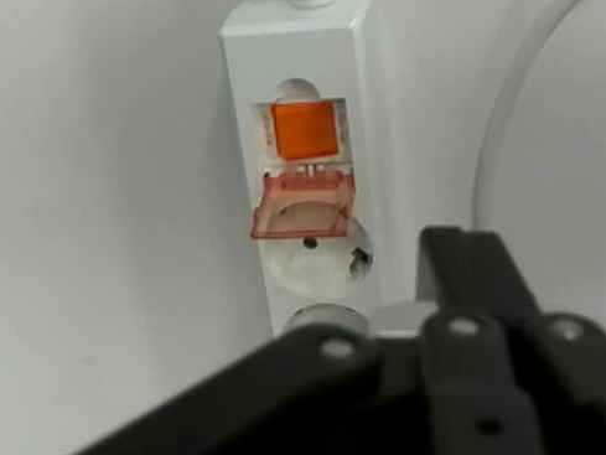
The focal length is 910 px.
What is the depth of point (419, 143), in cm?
35.0
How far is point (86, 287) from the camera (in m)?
0.408
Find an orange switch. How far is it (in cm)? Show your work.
Pixel: (304, 120)
Opposite edges: (274, 133), (336, 127)
Span in pixels = √((336 - 274)² + (133 - 127)²) = 62 px
Actual span ≈ 2.1 cm
Depth = focal length × actual span / span in pixels = 910 × 2.1 / 62 = 30.8 cm
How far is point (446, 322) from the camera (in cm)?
12.9
